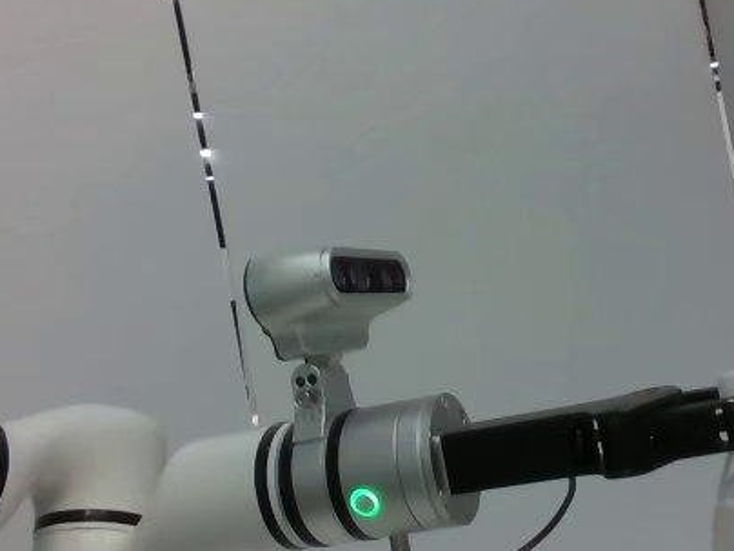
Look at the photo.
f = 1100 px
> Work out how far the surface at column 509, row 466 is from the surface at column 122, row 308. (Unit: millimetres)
416 millimeters.
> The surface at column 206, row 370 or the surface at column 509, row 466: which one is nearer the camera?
The surface at column 509, row 466.
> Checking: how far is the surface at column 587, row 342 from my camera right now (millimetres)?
834 millimeters.
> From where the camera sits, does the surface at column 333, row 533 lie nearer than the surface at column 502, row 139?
Yes.
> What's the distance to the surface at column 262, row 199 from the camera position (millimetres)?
812 millimeters.
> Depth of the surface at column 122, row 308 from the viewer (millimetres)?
790 millimeters.
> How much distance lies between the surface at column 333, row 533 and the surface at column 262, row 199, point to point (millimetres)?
383 millimeters.
